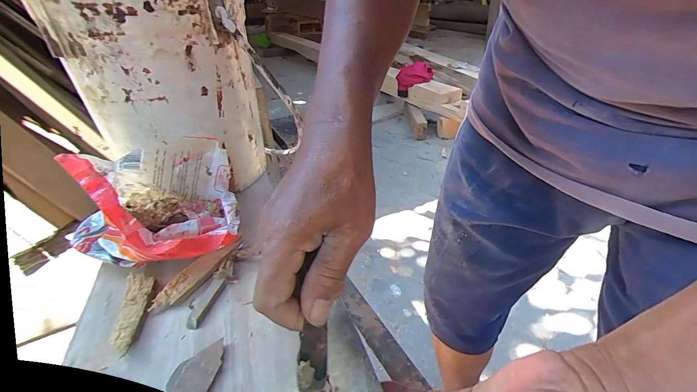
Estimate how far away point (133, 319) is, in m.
0.257
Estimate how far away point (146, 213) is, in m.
0.264
